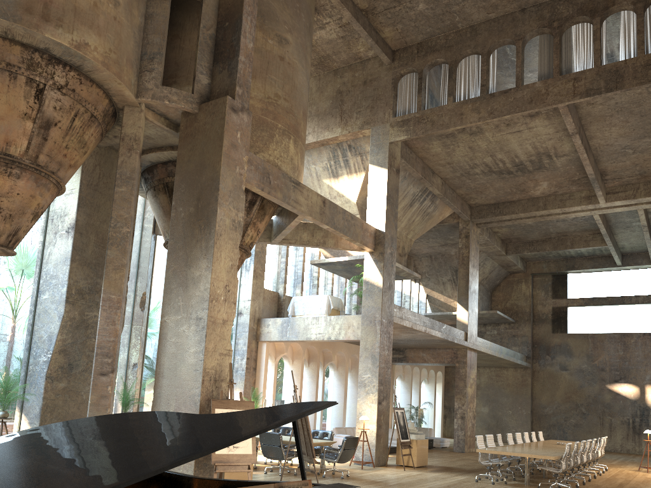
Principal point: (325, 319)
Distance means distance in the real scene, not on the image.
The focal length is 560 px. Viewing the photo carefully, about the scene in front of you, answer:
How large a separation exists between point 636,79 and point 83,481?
46.6 feet

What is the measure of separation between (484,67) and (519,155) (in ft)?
12.2

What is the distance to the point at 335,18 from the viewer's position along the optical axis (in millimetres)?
14683

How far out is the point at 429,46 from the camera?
15253mm

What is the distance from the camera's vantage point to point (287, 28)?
12272 mm

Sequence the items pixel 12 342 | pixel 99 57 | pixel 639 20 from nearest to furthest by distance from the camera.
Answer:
pixel 99 57 → pixel 639 20 → pixel 12 342

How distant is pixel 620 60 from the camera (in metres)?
12.5

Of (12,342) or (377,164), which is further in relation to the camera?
(12,342)

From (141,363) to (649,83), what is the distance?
13.5 metres

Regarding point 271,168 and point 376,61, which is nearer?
point 271,168

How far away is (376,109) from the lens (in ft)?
52.1

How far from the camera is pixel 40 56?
8035 millimetres

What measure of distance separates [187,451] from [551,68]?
1481cm

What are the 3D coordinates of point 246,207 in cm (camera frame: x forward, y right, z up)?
(1212, -172, 243)

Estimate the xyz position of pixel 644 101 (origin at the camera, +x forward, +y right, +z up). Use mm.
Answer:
(13800, 7891, 5376)

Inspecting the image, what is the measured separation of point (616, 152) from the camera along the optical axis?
54.2ft

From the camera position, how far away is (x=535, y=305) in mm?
29023

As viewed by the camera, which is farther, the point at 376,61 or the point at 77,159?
the point at 376,61

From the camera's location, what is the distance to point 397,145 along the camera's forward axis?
15.9 metres

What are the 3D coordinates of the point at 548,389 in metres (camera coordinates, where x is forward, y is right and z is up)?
(28.04, 11.22, -3.53)

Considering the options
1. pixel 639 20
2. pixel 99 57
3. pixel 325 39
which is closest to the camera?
pixel 99 57

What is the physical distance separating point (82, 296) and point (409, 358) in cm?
1405

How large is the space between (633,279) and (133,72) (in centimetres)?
5399
